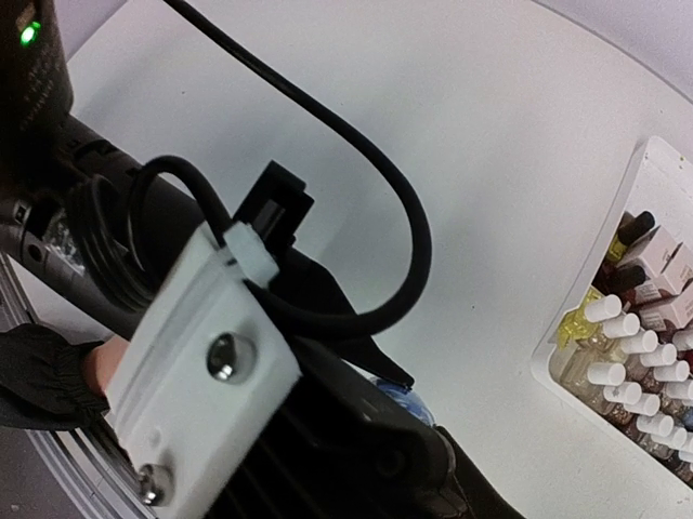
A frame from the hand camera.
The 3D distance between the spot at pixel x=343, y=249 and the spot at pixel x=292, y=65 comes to 0.226 m.
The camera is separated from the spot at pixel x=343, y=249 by 0.314 m.
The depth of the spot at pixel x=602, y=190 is 0.290 m.
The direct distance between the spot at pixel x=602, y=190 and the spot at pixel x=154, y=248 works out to 0.366 m.
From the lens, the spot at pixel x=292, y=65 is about 0.377 m away.
